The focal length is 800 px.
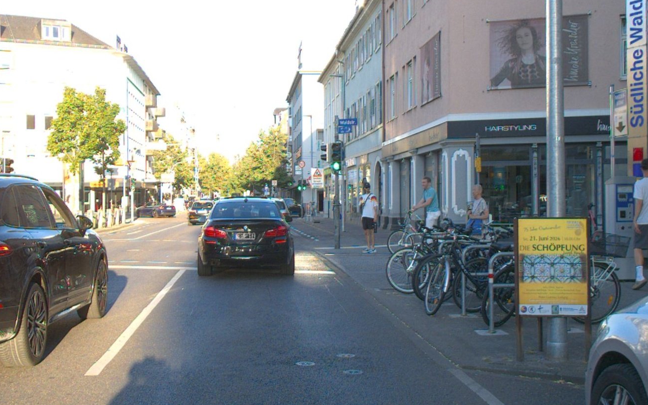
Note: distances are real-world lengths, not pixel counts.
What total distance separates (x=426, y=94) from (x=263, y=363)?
23303mm

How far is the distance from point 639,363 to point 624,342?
0.40ft

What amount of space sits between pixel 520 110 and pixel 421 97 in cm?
558

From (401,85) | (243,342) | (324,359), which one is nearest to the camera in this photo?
(324,359)

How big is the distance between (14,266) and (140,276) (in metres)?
9.07

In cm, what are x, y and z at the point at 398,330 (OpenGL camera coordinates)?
(85, -139, -926)

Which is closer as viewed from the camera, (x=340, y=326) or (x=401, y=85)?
(x=340, y=326)

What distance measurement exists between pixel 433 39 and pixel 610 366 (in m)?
24.9

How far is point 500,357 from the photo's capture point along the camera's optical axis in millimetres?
7578

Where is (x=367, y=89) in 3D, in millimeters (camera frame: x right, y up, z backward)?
(2398, 5900, -44295)

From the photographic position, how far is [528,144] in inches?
1028

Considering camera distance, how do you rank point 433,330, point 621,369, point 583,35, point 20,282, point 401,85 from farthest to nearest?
1. point 401,85
2. point 583,35
3. point 433,330
4. point 20,282
5. point 621,369

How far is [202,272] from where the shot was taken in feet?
49.4

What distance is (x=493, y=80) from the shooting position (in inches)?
1030

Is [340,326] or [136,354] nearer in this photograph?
[136,354]

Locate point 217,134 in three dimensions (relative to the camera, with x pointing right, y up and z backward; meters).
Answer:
(-8.42, 5.14, -62.96)

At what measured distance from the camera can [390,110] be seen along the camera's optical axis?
122ft

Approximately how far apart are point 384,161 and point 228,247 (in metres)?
24.4

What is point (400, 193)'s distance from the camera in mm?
36429

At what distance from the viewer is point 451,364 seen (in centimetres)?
752

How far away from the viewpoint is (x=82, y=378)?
6633mm

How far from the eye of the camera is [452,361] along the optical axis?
302 inches

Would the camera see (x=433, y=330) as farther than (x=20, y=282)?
Yes
